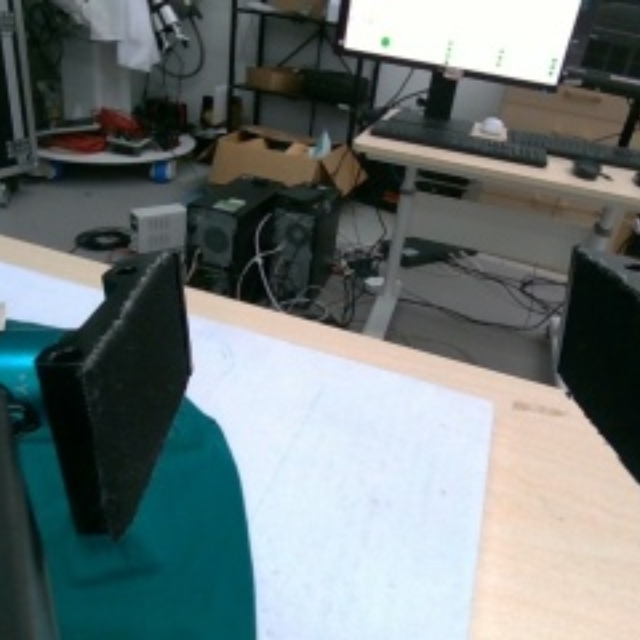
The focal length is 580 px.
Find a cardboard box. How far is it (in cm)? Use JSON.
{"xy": [260, 153], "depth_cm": 257.7}
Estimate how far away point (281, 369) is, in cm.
44.9
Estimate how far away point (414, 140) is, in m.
1.42
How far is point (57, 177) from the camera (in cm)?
277.5
